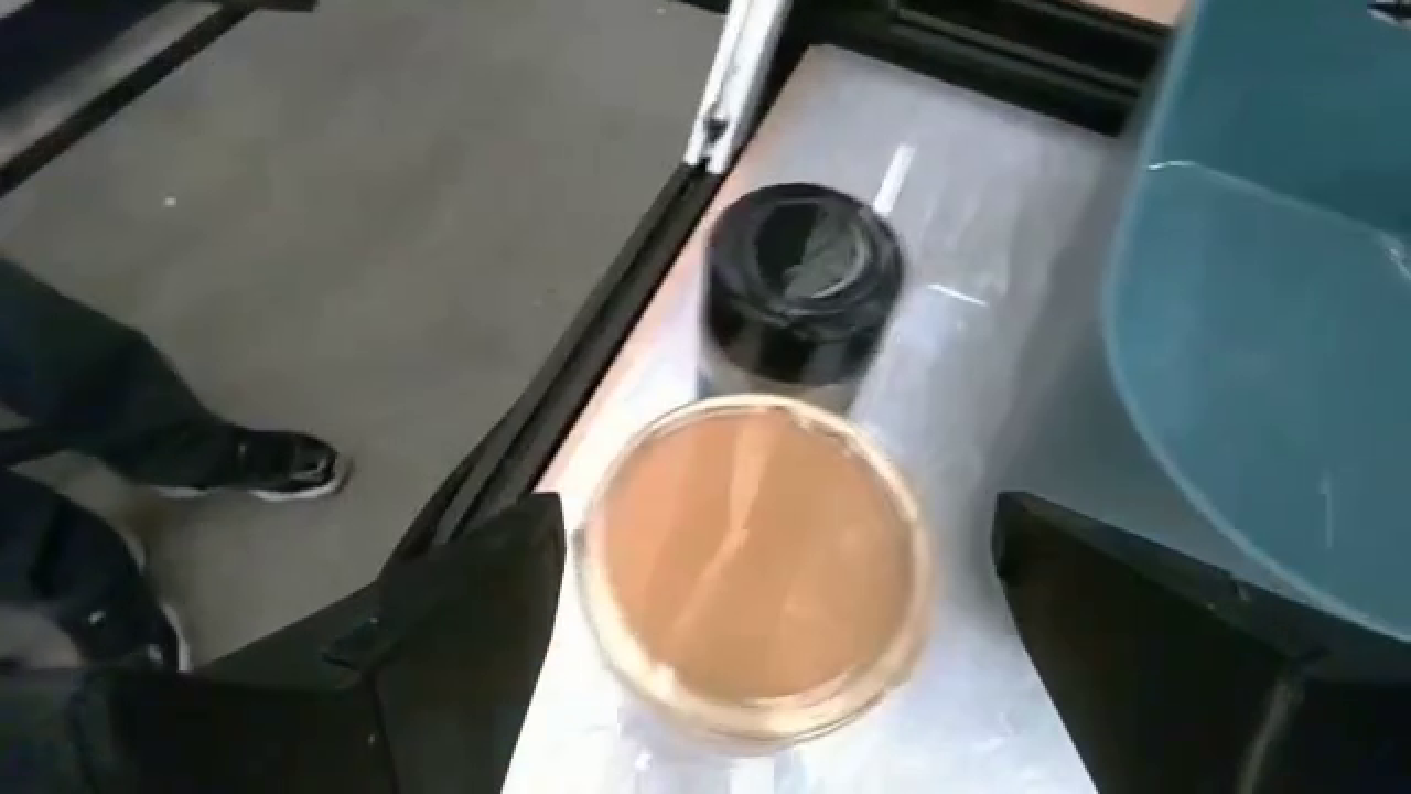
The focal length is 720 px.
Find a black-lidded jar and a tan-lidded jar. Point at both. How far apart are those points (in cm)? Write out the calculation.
Black-lidded jar: at (799, 283), depth ≈ 15.0 cm
Tan-lidded jar: at (755, 561), depth ≈ 12.8 cm
Offset across the image ≈ 5.4 cm
Depth offset = 15.0 - 12.8 = 2.2 cm
Distance = √(offset across the image² + depth offset²) = √(5.4² + 2.2²) = 5.8 cm
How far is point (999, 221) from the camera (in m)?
0.308
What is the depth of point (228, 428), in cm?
109.2
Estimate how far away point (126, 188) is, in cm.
142.2
